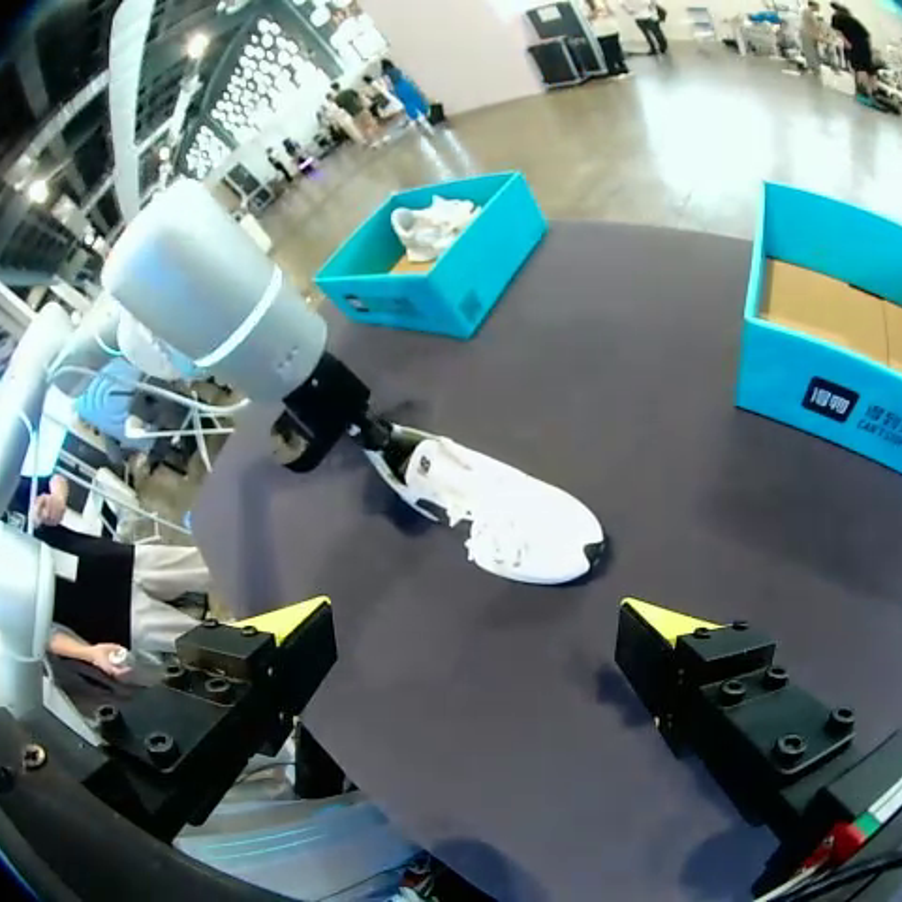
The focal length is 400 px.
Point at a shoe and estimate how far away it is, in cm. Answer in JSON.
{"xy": [532, 534], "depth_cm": 36.4}
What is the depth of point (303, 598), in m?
0.547
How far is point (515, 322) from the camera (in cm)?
59.0
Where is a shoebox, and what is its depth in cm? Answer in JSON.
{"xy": [444, 295], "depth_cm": 54.3}
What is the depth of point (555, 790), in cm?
29.5
